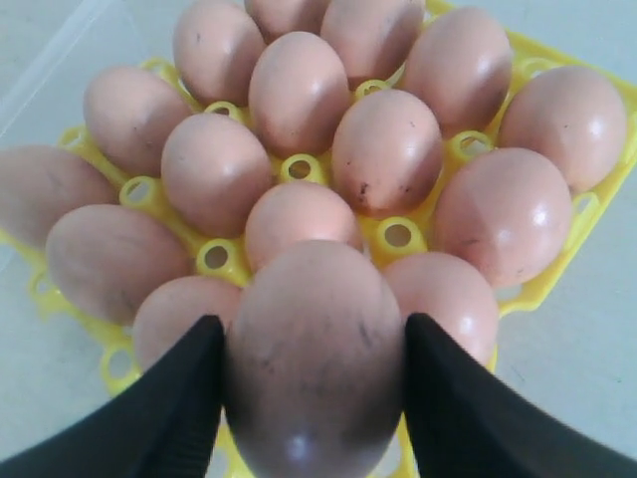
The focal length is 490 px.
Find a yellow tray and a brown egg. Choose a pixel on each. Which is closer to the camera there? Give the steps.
Yellow tray: at (392, 238), depth ~ 18.4 cm
Brown egg: at (315, 343), depth ~ 9.2 cm
Comparison: 9.2 < 18.4
Closer: brown egg
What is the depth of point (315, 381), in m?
0.091
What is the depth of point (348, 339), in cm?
9.3
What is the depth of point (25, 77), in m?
0.302
